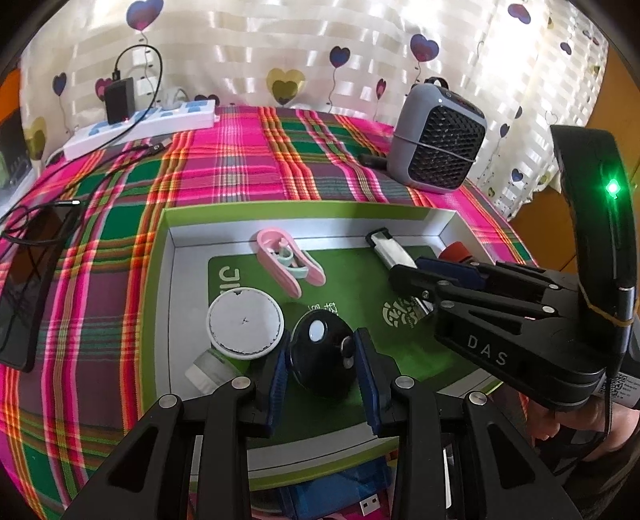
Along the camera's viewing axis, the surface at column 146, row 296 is 9.3 centimetres out.
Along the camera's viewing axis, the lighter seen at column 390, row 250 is 17.6 centimetres out.
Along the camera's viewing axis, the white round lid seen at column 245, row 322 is 9.8 centimetres out.
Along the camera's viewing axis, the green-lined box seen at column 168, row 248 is 13.2 centimetres out.
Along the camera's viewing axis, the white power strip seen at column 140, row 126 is 22.3 centimetres out.
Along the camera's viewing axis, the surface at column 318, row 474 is 6.7 centimetres out.
